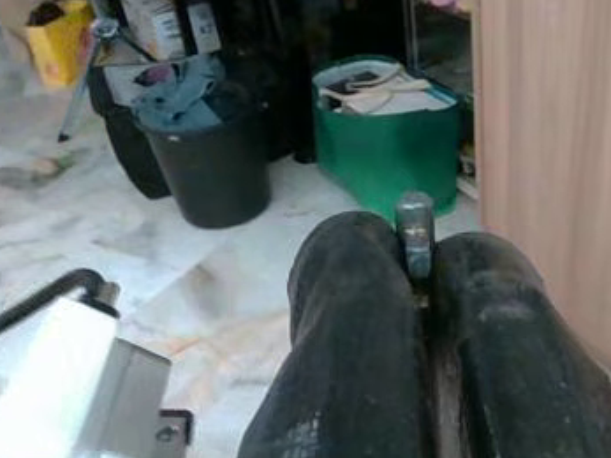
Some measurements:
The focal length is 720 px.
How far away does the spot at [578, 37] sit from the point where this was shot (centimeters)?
90.0
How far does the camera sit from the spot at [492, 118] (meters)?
1.132
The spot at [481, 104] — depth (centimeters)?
113.9
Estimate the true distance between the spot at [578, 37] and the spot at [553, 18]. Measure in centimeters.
5.0
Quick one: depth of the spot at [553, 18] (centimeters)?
92.8
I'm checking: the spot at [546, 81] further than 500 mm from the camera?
Yes
